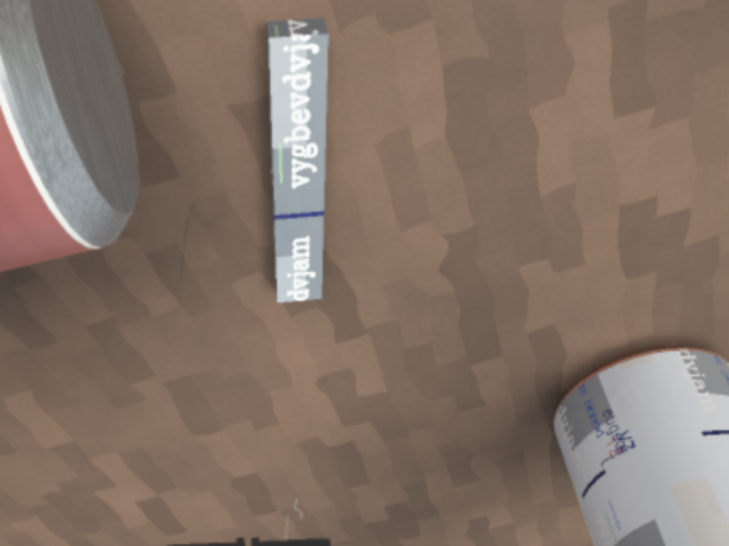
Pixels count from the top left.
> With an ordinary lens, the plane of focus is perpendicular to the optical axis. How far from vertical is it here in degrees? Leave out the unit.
42
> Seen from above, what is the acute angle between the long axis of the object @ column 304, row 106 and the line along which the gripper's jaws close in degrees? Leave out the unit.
90
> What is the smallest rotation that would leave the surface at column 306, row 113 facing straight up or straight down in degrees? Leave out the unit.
0
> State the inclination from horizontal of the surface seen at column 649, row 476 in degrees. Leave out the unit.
90
